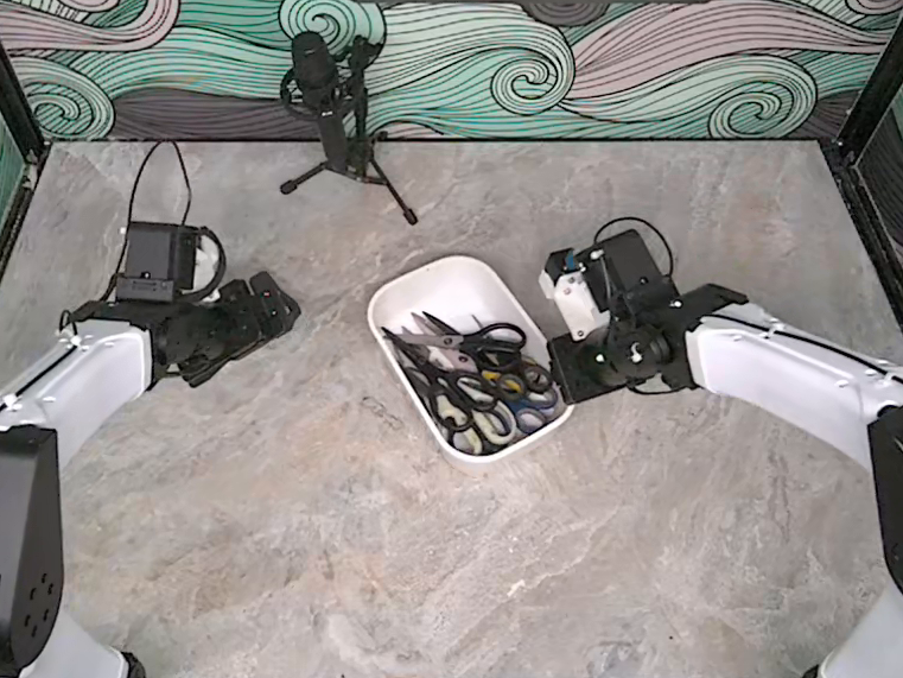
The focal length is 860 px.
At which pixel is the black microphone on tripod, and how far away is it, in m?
(328, 77), 0.982 m
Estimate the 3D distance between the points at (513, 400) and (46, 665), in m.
0.53
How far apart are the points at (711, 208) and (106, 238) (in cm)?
80.7
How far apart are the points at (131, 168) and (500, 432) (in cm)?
63.4
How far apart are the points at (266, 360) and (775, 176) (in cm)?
74.0
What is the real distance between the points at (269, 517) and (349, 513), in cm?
8.2
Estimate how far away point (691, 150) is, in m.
1.21
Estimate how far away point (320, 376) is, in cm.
99.8
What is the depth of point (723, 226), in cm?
114.2
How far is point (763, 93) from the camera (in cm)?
122.6
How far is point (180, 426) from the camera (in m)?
0.96
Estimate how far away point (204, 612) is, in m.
0.83
